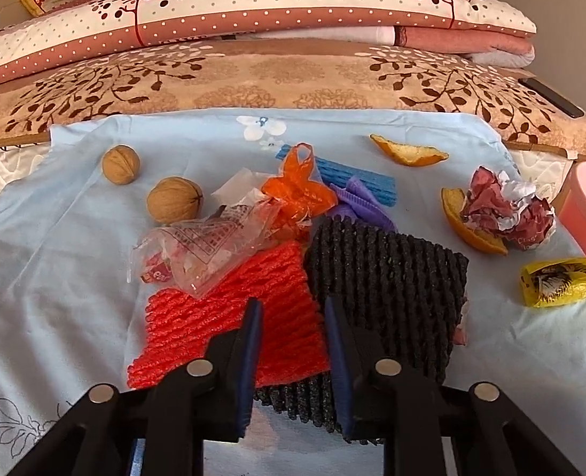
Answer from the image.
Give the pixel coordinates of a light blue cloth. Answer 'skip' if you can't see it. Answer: x=41, y=297
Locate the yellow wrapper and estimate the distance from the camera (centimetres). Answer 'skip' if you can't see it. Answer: x=570, y=281, 15.7 cm
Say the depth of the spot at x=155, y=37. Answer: 47.5 cm
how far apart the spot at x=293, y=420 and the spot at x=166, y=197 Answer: 14.6 cm
